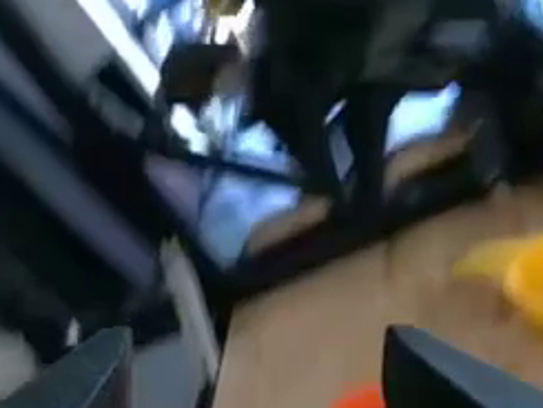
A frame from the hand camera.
Which object lies further away from the lens, the spot at <295, 5> or the spot at <14, 176>?
Answer: the spot at <14, 176>
Which object lies further away from the lens, the spot at <287, 398> or the spot at <391, 189>?
Answer: the spot at <391, 189>
Which object lies further away from the lens, the spot at <366, 136> or the spot at <23, 38>?
Answer: the spot at <23, 38>
Depth to the spot at <515, 45>, please. Round it.
Answer: 0.64 m
Give me the direct distance from the spot at <14, 176> to the spot at <287, 398>. Round it.
Answer: 2.54 m
Can you measure the spot at <366, 136> to the spot at <515, 45>? Round it.
Answer: 0.30 m
How far is the spot at <23, 38> from the spot at <391, 189>? Round it.
Answer: 0.40 m
